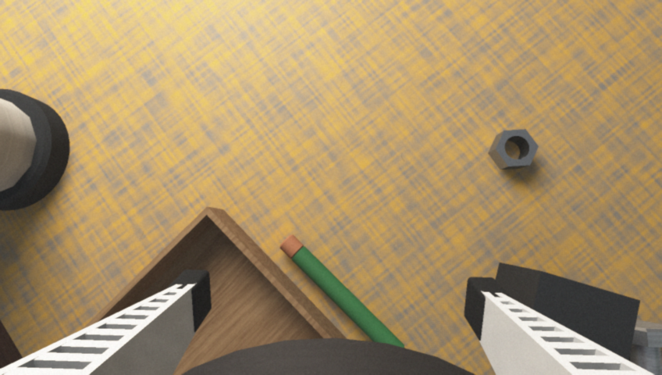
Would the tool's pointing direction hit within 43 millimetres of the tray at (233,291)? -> No
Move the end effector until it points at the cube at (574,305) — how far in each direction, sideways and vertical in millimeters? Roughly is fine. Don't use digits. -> Right: one hundred twenty-nine millimetres, then down: thirty-nine millimetres
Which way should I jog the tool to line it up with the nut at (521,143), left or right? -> Right
